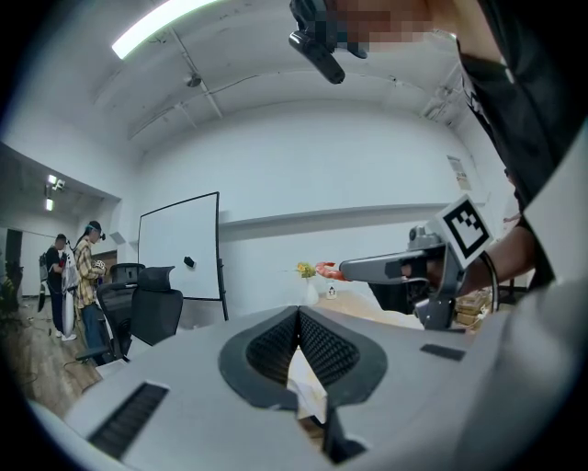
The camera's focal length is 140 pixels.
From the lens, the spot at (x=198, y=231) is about 1.04m away.
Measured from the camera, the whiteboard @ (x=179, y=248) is 1.03m away.
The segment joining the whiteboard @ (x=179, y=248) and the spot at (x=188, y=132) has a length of 1.78m.
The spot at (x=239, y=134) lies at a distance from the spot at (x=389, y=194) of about 1.76m.
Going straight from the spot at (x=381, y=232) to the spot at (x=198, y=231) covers 1.67m.
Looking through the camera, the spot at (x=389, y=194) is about 1.15m away.
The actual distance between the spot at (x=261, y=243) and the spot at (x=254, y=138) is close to 1.17m.
